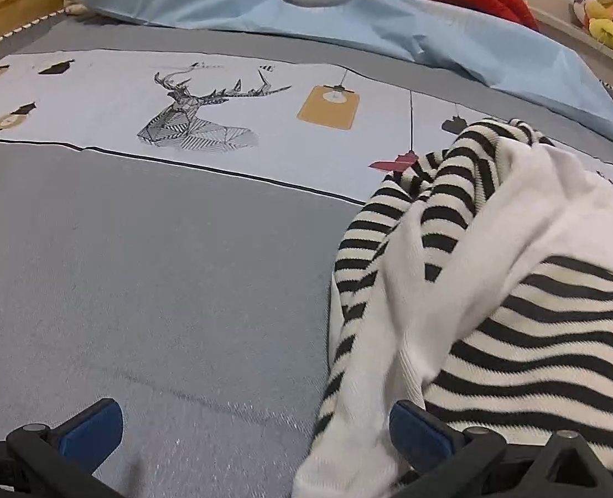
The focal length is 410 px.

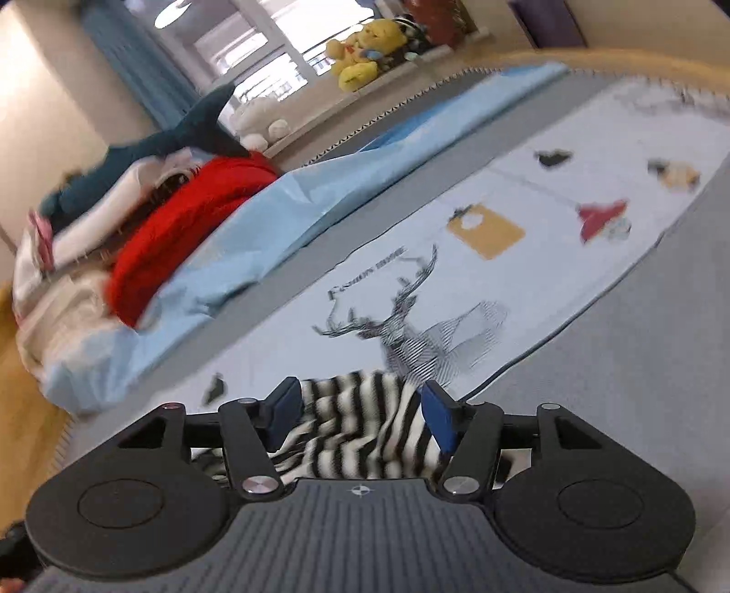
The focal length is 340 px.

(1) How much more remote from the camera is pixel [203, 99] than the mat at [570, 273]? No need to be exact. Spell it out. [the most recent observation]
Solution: Forty-five centimetres.
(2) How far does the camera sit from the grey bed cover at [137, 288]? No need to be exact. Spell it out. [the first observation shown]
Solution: Twenty-five centimetres.
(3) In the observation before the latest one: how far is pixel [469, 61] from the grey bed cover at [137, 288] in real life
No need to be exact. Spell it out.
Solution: Seventy-two centimetres.
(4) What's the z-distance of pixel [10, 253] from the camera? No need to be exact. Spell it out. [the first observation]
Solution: Twenty-six centimetres.
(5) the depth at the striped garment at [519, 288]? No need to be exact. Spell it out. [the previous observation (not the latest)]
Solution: Eighteen centimetres.
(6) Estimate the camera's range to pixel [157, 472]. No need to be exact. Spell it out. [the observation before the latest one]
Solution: Seventeen centimetres.
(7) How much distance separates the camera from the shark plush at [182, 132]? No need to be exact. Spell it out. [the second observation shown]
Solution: Seventy-eight centimetres.
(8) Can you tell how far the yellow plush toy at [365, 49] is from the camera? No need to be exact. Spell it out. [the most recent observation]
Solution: One hundred seven centimetres.
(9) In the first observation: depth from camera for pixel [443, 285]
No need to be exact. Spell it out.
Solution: Eighteen centimetres.
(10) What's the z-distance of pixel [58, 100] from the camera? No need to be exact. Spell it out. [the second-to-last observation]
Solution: Forty-six centimetres.
